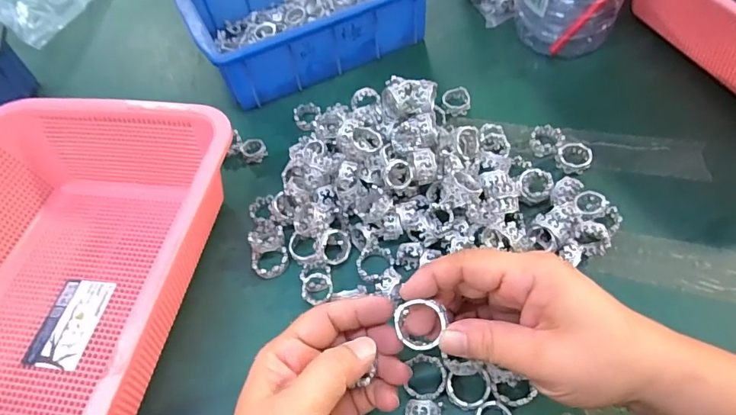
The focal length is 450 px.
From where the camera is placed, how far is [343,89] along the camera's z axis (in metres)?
0.47

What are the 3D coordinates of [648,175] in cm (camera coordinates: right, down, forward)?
(23.4, -2.6, 37.1)

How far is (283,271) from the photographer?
1.132ft

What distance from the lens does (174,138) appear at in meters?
0.37

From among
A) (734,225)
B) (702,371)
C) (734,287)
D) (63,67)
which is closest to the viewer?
(702,371)

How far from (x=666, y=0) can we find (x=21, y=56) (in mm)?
685

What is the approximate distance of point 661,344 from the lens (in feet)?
0.67

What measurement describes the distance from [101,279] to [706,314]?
1.470 feet

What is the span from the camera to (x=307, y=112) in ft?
1.46

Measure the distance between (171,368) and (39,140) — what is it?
0.24 m

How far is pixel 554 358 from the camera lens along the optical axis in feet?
0.67

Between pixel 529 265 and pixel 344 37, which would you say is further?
pixel 344 37

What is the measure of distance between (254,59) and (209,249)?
183mm

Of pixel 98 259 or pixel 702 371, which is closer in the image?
pixel 702 371

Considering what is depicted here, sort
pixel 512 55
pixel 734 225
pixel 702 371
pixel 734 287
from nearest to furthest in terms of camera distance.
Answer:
pixel 702 371 < pixel 734 287 < pixel 734 225 < pixel 512 55

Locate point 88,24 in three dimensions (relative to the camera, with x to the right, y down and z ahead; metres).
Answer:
(-0.364, -0.238, 0.580)

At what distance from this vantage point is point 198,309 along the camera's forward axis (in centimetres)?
33.3

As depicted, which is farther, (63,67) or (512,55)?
(63,67)

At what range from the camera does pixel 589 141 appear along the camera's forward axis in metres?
0.39

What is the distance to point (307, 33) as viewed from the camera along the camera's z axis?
1.408 feet

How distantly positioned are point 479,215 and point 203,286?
217 mm

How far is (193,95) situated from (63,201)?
16.5 cm

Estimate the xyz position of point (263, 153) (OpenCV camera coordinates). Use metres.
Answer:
(-0.099, -0.051, 0.419)
